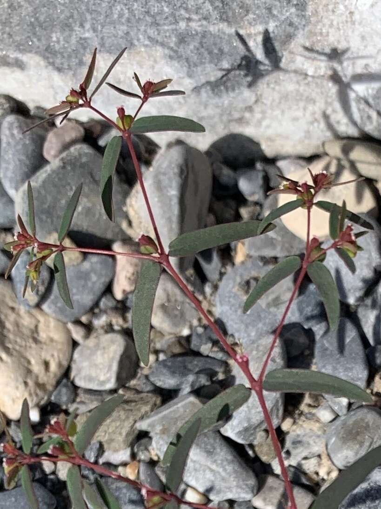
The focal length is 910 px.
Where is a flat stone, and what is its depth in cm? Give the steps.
Pixel: (178, 193)
Opposite edges: (164, 247), (189, 146)
Span in the image = √((189 − 164)² + (247 − 146)²) = 104 px
Actual span ≈ 2.6 cm
Distance from the camera = focal length × actual span / span in the image = 910 × 2.6 / 104 = 22.8 cm
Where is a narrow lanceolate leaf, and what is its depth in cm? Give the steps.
Pixel: (314, 384)
Opposite edges: (265, 377), (370, 394)
Span in the image = √((370 − 265)² + (394 − 377)²) = 106 px
Actual span ≈ 2.0 cm
Distance from the camera = focal length × actual span / span in the image = 910 × 2.0 / 106 = 17.2 cm
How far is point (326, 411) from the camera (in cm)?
20.9
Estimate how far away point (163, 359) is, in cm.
22.7
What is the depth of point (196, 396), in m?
0.212
